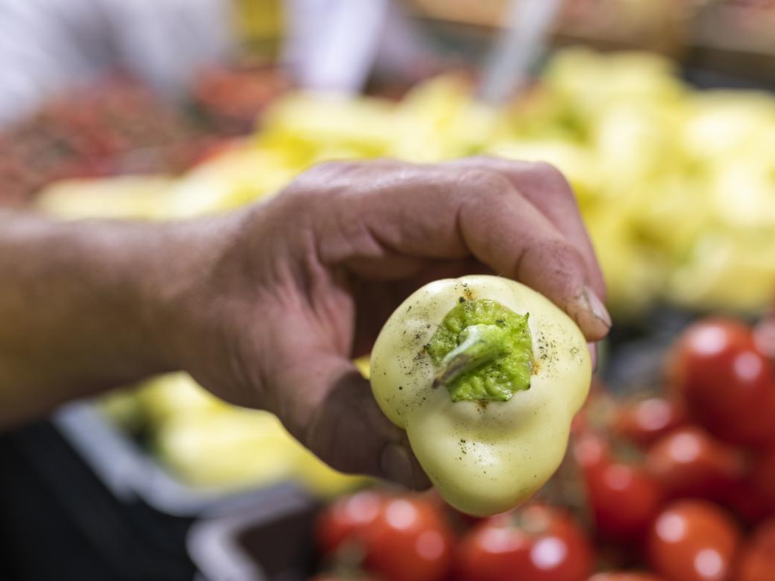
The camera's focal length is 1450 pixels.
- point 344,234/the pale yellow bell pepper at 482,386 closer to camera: The pale yellow bell pepper at 482,386
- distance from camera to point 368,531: 28.6 in
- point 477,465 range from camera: 17.0 in
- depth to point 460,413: 16.9 in
